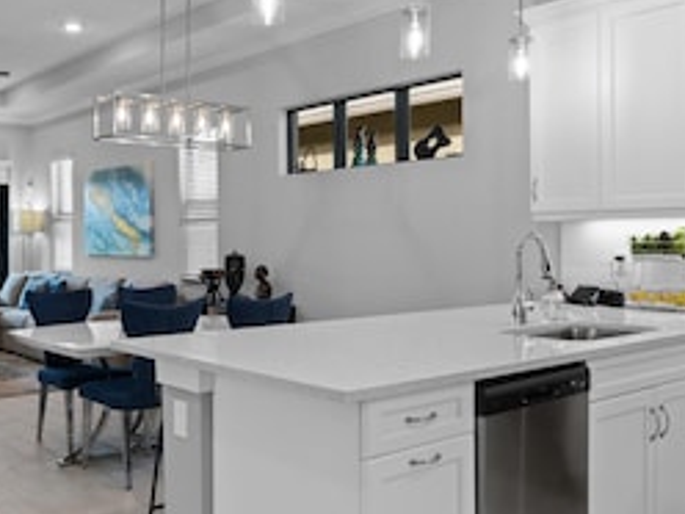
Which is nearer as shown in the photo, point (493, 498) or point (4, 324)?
point (493, 498)

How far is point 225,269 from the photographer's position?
6.35 metres

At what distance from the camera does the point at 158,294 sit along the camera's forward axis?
5.13 metres

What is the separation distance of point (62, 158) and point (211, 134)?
5.20 metres

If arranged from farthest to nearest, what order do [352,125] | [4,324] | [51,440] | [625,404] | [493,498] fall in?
1. [4,324]
2. [352,125]
3. [51,440]
4. [625,404]
5. [493,498]

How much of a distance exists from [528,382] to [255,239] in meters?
3.96

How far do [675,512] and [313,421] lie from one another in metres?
1.84

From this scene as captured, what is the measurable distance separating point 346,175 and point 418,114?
0.65 metres

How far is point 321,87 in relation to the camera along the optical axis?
5791 mm

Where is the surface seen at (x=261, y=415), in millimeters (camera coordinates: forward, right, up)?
(2298, -243, -450)

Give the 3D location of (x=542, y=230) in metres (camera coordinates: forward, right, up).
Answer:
(4.68, 1.05, 0.15)

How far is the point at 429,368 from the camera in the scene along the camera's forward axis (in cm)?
231

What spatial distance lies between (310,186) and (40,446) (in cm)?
259

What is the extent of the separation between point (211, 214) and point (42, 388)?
8.65ft

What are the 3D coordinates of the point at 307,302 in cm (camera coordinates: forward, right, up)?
(591, -28, -33)

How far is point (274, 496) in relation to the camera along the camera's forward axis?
7.42 feet

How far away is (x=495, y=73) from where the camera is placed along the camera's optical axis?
478 cm

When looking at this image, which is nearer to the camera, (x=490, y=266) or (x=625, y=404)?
(x=625, y=404)

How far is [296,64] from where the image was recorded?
596 cm

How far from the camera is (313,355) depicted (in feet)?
8.23

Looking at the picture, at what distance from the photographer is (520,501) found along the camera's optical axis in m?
2.52

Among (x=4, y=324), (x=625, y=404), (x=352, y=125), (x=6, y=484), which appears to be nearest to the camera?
(x=625, y=404)

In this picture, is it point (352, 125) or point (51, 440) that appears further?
point (352, 125)
